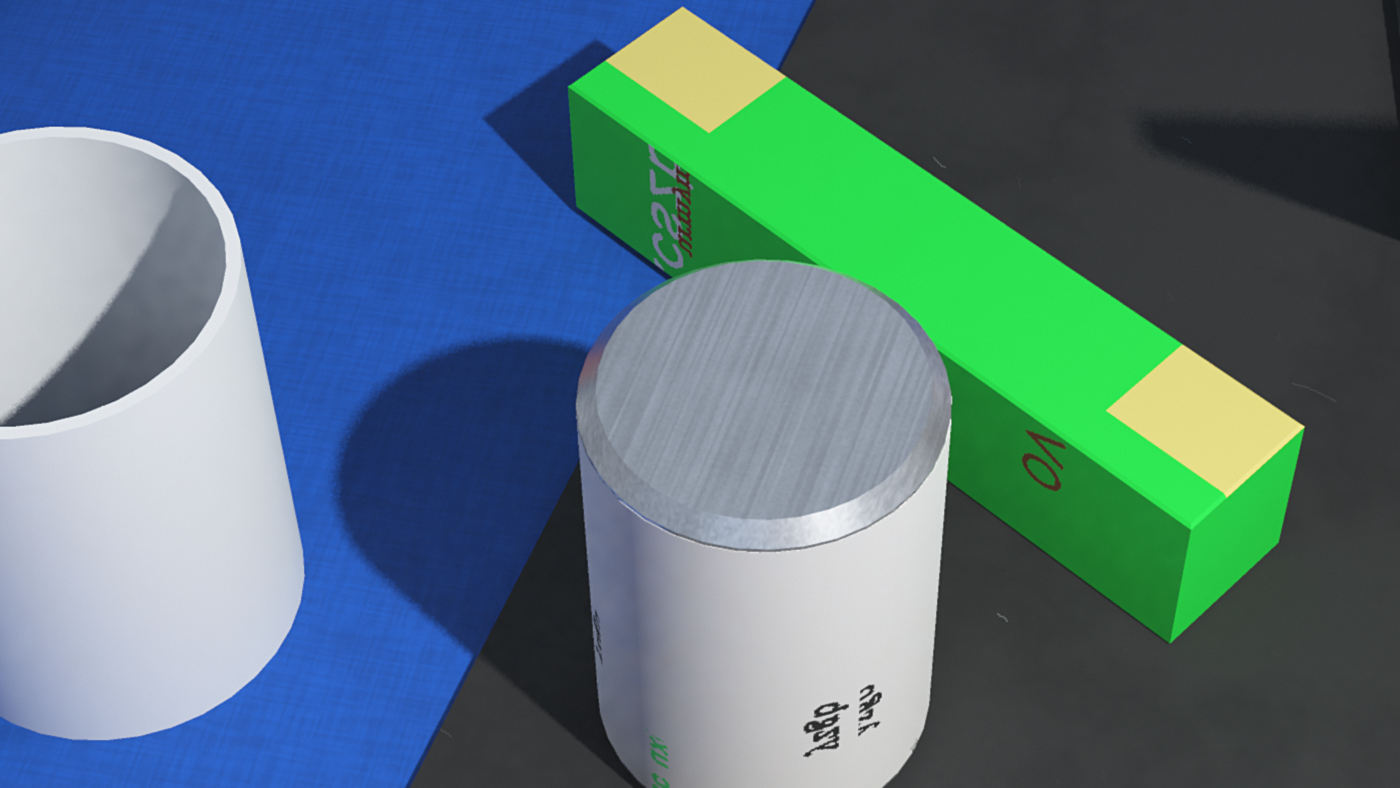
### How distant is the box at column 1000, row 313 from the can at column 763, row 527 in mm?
138

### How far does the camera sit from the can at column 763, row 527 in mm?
557

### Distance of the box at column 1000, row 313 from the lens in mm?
675

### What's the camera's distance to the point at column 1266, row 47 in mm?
793

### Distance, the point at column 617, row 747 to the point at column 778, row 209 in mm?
137

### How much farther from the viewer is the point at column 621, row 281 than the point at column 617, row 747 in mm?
102

